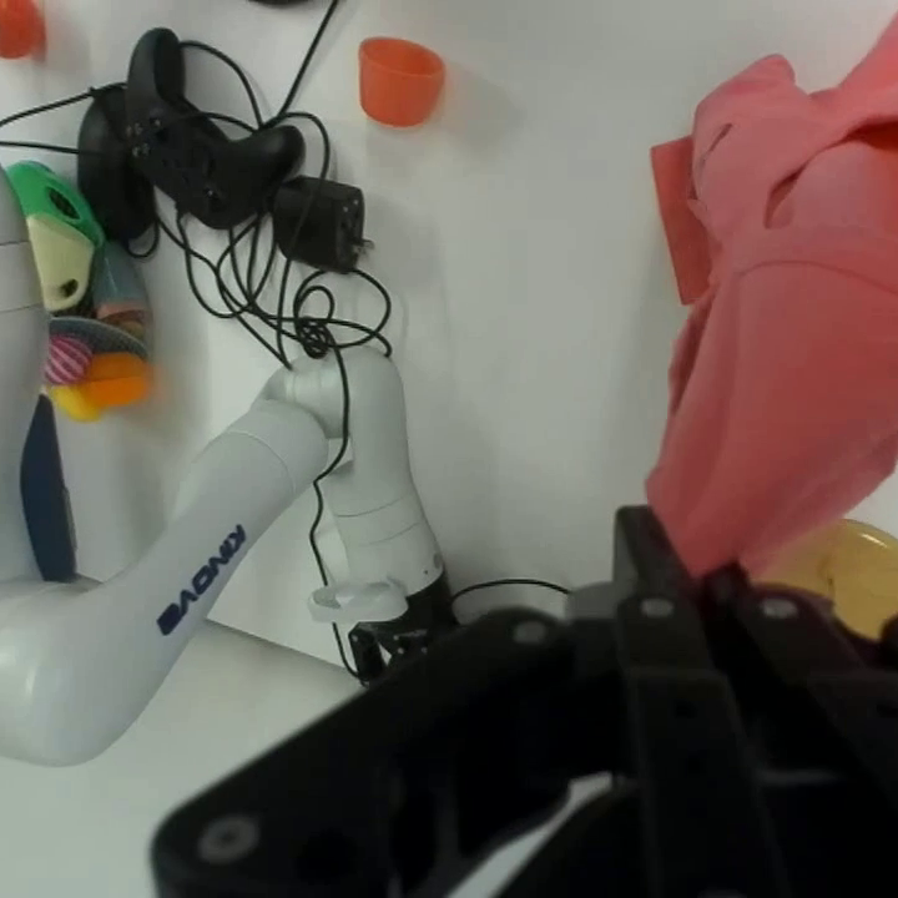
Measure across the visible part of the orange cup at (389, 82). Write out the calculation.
Real size ≈ 5.7 cm
Endpoints: (359, 82), (443, 82)
Apparent size = 443 - 359 = 84 px
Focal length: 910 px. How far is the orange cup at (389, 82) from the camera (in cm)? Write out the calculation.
Depth = focal length · real size / apparent size = 910 · 5.7 / 84 = 61.8 cm
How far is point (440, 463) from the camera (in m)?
0.790
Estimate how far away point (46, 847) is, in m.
0.796
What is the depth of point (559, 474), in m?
0.742
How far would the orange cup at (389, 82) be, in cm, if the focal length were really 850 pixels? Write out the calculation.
Depth = focal length · real size / apparent size = 850 · 5.7 / 84 = 57.7 cm
